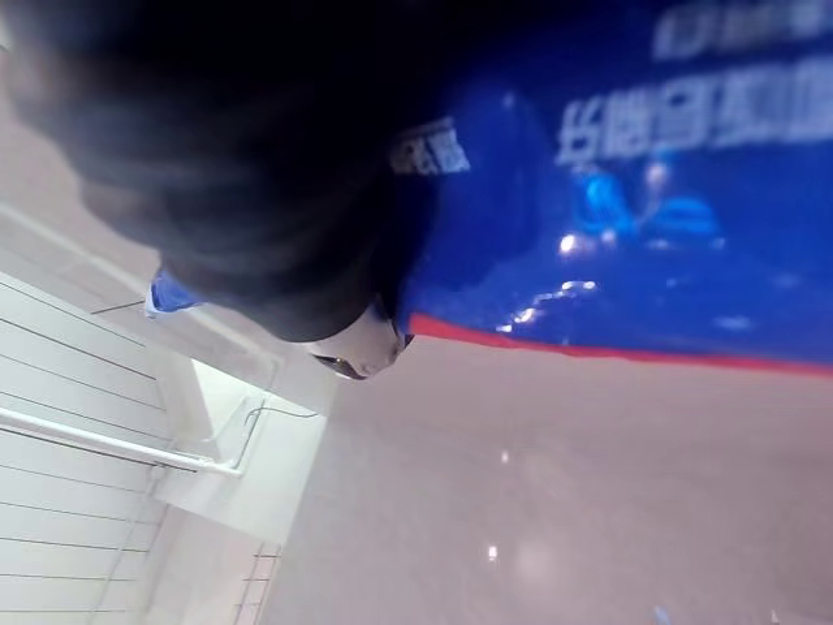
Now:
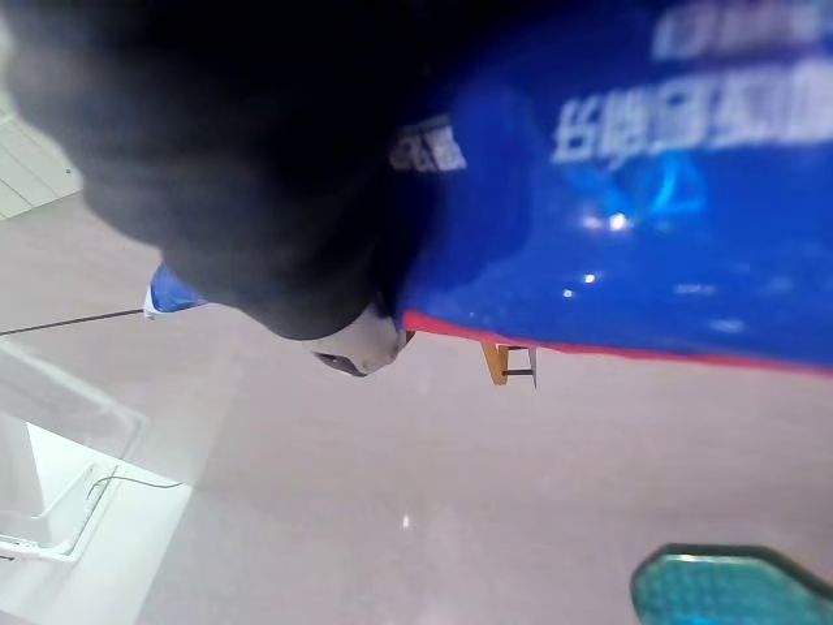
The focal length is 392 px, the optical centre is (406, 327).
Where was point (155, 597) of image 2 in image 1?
[306, 503]
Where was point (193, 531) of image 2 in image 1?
[330, 453]
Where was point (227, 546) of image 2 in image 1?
[359, 466]
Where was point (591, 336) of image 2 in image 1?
on the gripper
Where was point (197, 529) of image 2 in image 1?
[333, 451]
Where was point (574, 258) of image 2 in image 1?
on the gripper
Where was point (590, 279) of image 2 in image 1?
on the gripper
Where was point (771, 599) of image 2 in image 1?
out of view
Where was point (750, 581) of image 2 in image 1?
out of view
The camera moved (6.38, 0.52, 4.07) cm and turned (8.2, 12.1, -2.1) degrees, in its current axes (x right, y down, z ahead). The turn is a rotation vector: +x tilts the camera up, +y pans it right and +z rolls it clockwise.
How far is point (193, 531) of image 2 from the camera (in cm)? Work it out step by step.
In image 1: (330, 453)
Lens distortion: small
With the camera's turn undone = (330, 453) rotated by (-8.2, -12.1, 2.1) degrees = (225, 525)
Parallax in x = 225 - 193 = 32 px
Pixels from centre = 225 - 406 = -181 px
Depth = (focal length × move right - pixels from centre × move ahead) / parallax = (392 × 6.38 - (-181) × 4.07) / 32 = (2500.96 - (-736.67)) / 32 = 3237.63 / 32 = 101.2 cm
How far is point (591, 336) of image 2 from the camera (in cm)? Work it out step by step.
In image 1: it moves with the camera, so can't triangulate
Depth by eye ≈ 7.1 cm
